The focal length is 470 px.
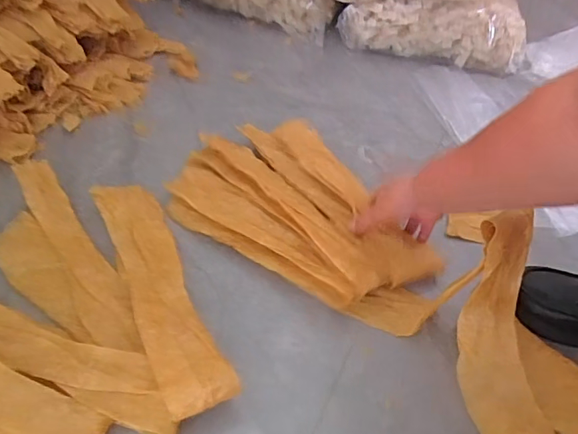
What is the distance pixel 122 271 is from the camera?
0.59 metres

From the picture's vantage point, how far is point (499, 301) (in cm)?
51.8

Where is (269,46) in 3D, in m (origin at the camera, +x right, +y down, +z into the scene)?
(-0.043, -0.378, 1.035)

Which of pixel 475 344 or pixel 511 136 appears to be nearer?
pixel 511 136

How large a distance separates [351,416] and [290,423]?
67 millimetres

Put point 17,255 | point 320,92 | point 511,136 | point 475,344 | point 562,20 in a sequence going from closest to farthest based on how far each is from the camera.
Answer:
1. point 511,136
2. point 475,344
3. point 17,255
4. point 320,92
5. point 562,20

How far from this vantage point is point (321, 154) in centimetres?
71.0

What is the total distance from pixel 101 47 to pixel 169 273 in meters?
0.55

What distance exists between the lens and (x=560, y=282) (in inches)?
22.70

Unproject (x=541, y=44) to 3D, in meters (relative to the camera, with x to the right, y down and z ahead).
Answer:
(0.553, -0.376, 1.019)

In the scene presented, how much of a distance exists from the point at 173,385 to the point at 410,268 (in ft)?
1.04

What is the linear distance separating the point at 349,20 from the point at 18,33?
0.61 m

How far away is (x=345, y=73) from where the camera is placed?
39.11 inches

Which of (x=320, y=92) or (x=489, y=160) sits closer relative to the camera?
(x=489, y=160)

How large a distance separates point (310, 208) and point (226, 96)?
0.36 m

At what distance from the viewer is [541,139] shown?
343 millimetres

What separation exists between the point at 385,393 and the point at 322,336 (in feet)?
0.31

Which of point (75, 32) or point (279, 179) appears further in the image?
point (75, 32)

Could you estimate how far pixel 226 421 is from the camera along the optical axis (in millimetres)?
485

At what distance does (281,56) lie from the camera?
1010 millimetres

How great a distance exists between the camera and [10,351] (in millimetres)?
497

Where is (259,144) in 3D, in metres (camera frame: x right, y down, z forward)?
(-0.048, -0.116, 0.744)

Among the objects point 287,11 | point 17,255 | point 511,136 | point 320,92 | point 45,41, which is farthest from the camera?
point 287,11
